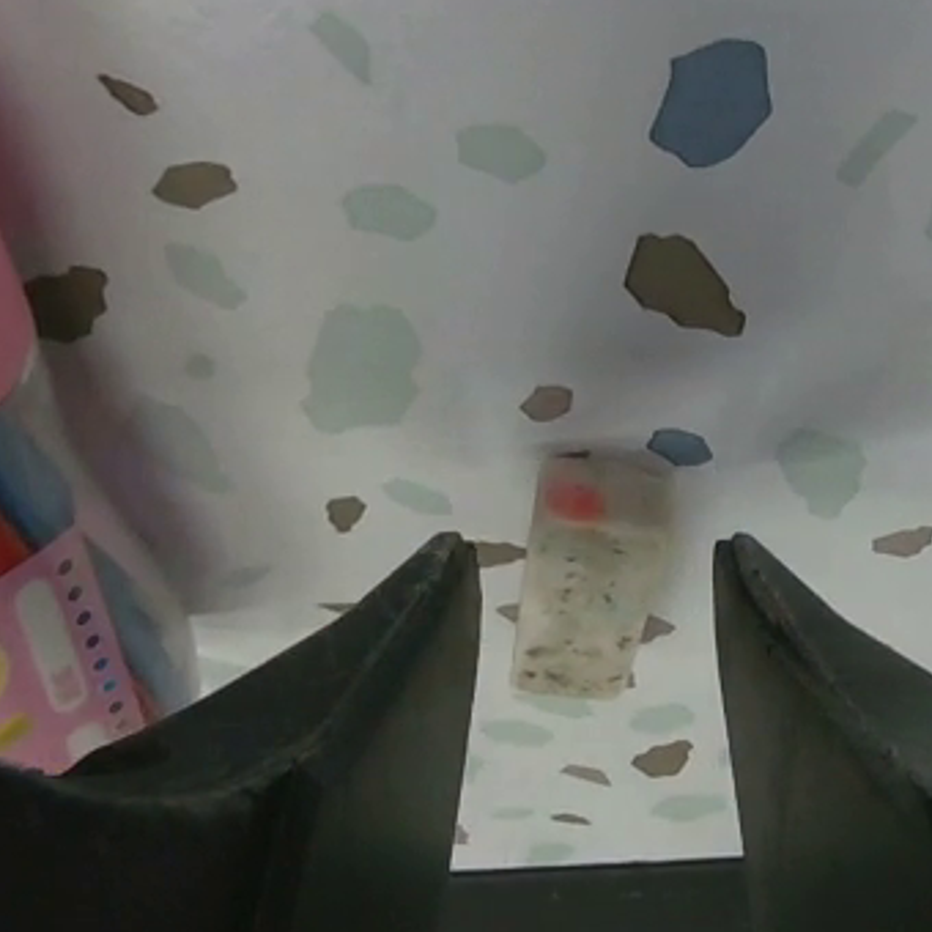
### Tell me if the beige eraser would slide into a 1 cm opening without touching the sides. (Y/N)
N

### Tell me how far into the scene the beige eraser sits, measured from the camera. Tell me briefly.
16.4 cm or so.

